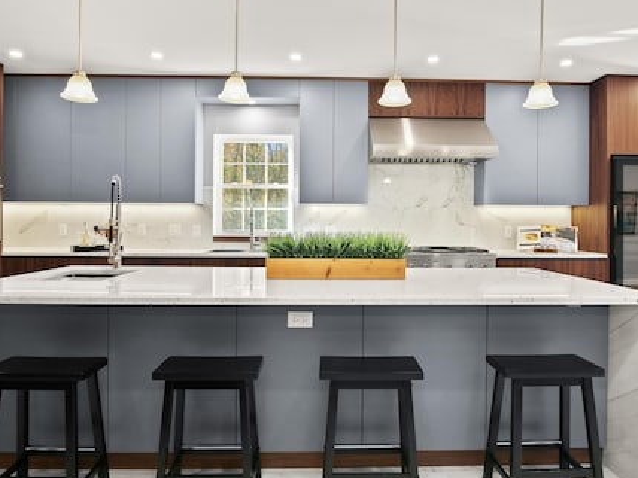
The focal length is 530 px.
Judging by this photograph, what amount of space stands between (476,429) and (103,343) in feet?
5.74

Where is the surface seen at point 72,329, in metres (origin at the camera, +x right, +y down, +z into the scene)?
(-1.10, 0.41, 2.40)

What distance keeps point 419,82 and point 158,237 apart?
9.64ft

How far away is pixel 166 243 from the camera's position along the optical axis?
525 cm

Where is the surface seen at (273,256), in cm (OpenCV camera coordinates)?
(-22, 8, 254)

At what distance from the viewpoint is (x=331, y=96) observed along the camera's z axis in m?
4.87

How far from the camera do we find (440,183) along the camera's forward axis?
528 centimetres

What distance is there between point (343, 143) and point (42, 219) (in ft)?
9.98

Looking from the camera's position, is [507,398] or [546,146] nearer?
[507,398]

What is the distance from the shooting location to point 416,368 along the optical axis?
80.9 inches

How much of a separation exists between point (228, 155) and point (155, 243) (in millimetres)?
1129

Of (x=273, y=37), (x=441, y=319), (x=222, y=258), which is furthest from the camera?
(x=222, y=258)

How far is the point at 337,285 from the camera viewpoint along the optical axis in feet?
7.59

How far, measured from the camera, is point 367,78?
4844mm

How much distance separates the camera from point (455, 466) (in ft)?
8.07

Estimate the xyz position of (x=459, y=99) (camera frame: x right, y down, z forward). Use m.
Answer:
(1.34, -1.33, 4.93)

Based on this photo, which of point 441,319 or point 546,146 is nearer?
point 441,319

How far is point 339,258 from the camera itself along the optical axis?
252cm

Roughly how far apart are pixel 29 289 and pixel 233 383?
0.89m

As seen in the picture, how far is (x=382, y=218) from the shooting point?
5.28 meters

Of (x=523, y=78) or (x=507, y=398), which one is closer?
(x=507, y=398)

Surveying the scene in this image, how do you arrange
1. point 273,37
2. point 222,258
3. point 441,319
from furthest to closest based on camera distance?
1. point 222,258
2. point 273,37
3. point 441,319

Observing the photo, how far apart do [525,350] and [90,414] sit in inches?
78.4
